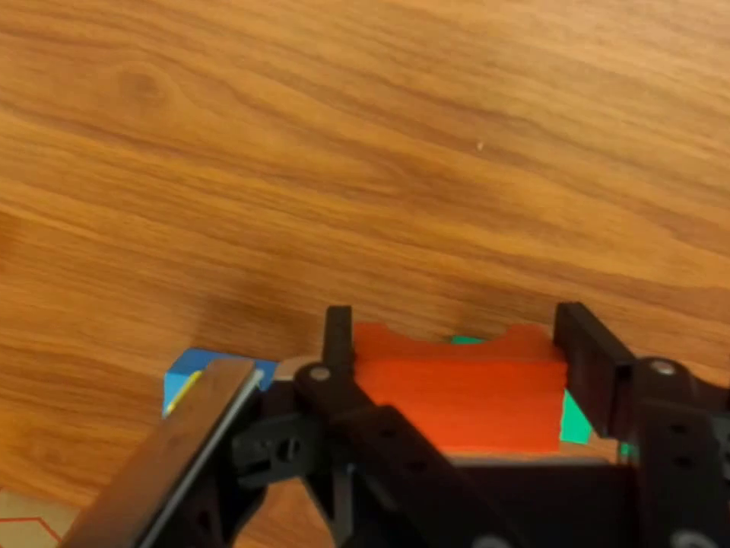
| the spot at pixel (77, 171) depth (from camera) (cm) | 25 |
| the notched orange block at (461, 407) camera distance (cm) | 17 |
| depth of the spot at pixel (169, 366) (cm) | 28 |
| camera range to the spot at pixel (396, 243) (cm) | 25 |
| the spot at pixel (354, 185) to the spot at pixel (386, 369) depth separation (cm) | 8 |
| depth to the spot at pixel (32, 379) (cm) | 28 |
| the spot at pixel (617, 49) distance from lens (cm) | 22 |
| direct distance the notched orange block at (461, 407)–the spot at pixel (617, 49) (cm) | 16 |
